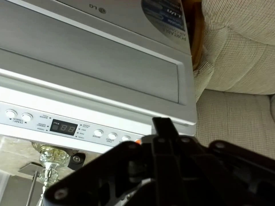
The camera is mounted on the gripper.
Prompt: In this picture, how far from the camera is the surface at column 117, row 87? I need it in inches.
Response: ~13.5 in

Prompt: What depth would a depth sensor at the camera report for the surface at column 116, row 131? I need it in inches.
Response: ~14.2 in

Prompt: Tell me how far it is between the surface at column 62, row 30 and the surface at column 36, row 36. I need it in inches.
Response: ~1.8 in

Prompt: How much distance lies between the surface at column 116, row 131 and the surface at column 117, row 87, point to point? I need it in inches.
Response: ~3.0 in

